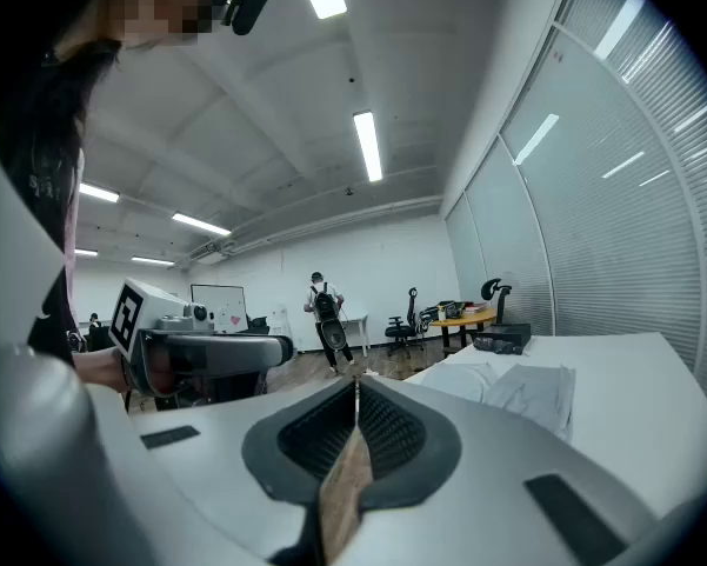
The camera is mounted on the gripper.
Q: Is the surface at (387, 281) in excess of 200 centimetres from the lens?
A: Yes.
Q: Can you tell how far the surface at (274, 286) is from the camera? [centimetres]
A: About 391.2 centimetres.
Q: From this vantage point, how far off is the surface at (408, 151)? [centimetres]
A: About 263.2 centimetres.
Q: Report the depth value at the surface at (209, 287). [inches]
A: About 94.3 inches.
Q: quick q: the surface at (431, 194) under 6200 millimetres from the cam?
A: Yes.
